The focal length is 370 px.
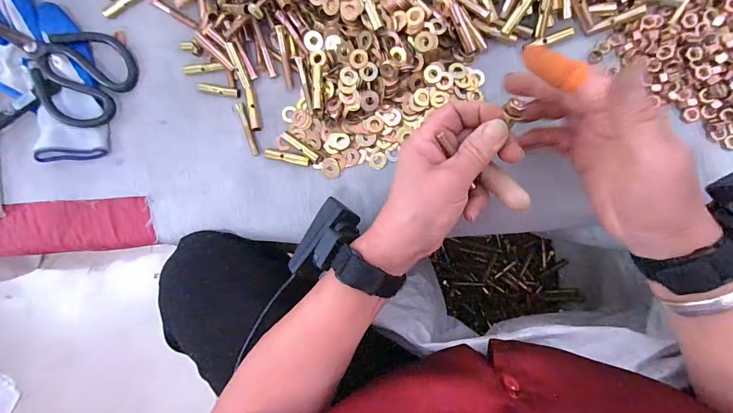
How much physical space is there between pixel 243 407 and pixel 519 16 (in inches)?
15.47

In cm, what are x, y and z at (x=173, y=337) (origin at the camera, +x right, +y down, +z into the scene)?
(-17.8, 12.1, 33.9)

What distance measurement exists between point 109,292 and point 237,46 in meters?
0.831

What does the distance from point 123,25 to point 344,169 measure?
27.6cm

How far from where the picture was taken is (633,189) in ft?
0.736

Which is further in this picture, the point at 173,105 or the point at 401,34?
the point at 173,105

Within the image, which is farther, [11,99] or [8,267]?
[8,267]

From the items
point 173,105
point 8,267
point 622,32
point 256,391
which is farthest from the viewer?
point 8,267

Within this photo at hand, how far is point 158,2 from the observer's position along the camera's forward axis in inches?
14.63

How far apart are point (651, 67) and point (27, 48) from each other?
589 millimetres

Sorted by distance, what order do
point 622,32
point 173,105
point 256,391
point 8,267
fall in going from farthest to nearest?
1. point 8,267
2. point 173,105
3. point 622,32
4. point 256,391

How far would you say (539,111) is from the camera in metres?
0.292

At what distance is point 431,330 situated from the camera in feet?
1.311

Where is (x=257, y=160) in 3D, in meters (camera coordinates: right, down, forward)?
(-0.109, -0.045, 0.365)

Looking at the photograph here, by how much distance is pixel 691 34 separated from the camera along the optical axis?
0.989 feet

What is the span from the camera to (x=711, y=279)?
230mm

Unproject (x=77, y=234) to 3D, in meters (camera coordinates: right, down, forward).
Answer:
(-0.306, 0.030, 0.388)

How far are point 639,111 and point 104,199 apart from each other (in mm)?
465

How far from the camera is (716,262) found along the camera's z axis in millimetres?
226

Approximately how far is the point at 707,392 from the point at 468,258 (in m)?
0.374

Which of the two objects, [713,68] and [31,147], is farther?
[31,147]

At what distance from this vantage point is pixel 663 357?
0.312 meters

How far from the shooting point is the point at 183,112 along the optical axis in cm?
38.1
